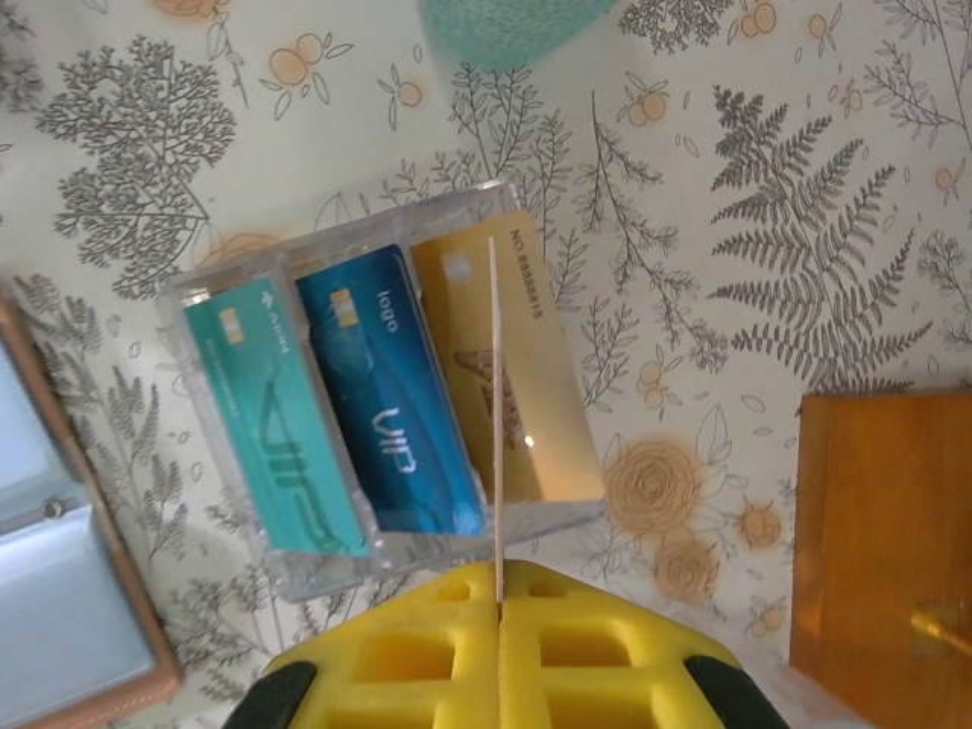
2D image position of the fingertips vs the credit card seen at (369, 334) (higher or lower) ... Lower.
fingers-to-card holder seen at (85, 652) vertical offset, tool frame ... 105 millimeters down.
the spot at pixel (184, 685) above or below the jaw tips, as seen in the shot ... Below.
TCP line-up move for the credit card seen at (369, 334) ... 36 millimeters to the left, 5 millimeters up.
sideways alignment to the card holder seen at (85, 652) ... 141 millimeters to the left.
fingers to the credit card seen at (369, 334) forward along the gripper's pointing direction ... 94 millimeters.
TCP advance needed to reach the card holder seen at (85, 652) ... 74 millimeters.
